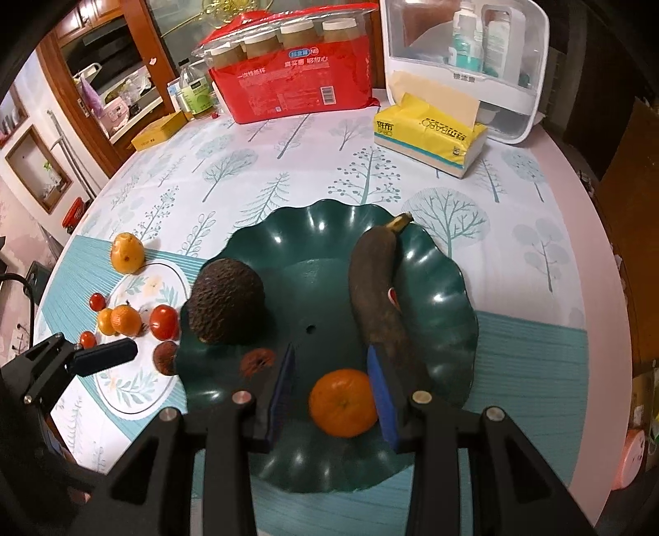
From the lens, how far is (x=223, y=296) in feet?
0.531

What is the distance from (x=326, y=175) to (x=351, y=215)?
10.2cm

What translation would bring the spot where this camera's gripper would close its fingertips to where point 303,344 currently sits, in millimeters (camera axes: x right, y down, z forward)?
(-22, 11, 62)

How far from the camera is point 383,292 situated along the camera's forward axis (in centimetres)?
16.9

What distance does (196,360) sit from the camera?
0.183 meters

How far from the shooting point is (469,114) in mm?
241

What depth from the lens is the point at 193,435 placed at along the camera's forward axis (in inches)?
2.43

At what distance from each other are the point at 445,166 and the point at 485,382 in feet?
0.804

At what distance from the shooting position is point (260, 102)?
37.3 centimetres

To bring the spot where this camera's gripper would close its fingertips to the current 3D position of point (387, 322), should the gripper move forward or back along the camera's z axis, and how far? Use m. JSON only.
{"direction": "forward", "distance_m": 0.030}

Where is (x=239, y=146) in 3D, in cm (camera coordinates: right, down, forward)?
(-16.1, -24.2, 37.6)

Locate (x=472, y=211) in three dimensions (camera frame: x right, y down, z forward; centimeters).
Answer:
(15.7, -8.0, 23.8)

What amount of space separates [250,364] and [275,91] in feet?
1.468

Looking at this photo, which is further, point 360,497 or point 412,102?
point 412,102

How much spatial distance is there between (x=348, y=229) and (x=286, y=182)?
13.0cm

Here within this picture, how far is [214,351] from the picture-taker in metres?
0.192

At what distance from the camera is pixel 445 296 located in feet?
0.581

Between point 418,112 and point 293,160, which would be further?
point 293,160

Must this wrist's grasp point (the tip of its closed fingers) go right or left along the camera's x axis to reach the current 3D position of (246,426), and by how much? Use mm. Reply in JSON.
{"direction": "left", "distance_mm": 27}

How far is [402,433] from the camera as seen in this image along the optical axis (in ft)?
0.215

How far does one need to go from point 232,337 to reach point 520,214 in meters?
0.328

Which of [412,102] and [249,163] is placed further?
[249,163]

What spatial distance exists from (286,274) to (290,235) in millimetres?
39

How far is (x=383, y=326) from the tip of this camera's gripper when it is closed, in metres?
0.045

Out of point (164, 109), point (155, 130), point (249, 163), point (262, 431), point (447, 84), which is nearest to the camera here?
point (262, 431)

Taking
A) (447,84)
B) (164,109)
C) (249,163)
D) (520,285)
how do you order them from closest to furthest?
(520,285)
(447,84)
(249,163)
(164,109)

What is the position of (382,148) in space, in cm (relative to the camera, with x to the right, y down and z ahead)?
(7.3, -19.0, 31.2)
